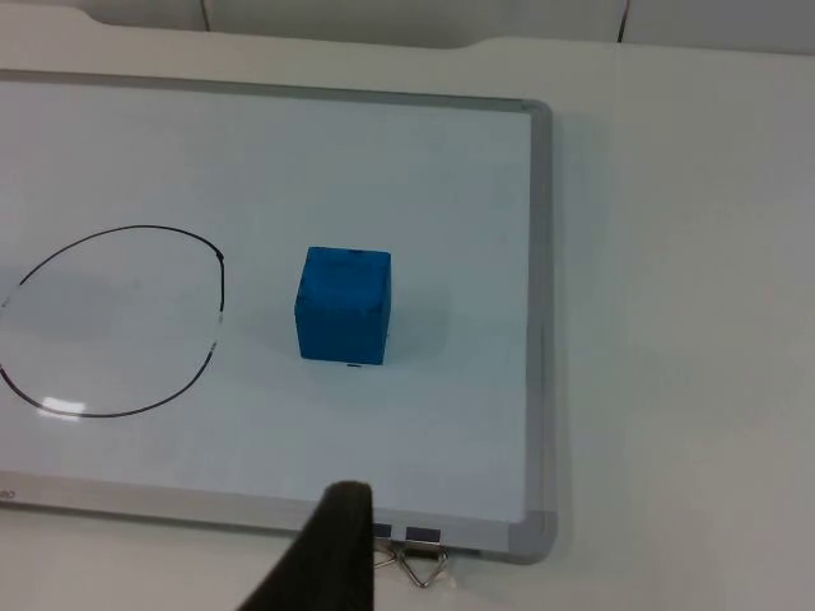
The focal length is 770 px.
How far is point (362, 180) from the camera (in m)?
0.57
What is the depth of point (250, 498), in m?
0.41
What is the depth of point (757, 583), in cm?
38.6
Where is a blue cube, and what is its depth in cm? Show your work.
Position in the image: (345, 307)
Endpoints: (338, 362), (347, 248)
Span in the image = √((347 - 338)² + (362 - 248)²) = 114 px
Physical span ≈ 6.8 cm
Depth = focal length × physical span / span in the image = 770 × 6.8 / 114 = 45.9 cm
